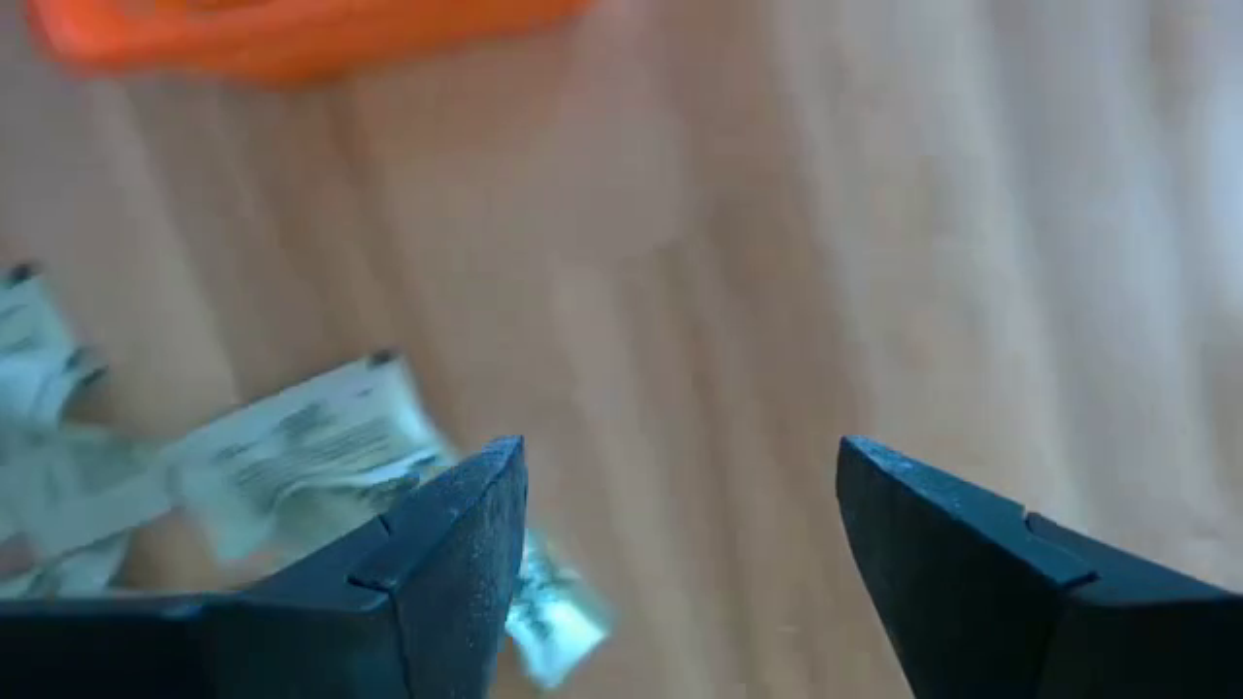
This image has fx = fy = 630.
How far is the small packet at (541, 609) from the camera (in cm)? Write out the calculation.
Actual size ≈ 2.4 cm
Opposite edges: (513, 637), (578, 575)
Apparent size = √((578 - 513)² + (637 - 575)²) = 90 px
Depth = focal length × actual size / apparent size = 630 × 2.4 / 90 = 16.8 cm
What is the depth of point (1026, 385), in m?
0.189
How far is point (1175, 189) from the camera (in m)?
0.186
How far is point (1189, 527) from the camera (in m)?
0.199
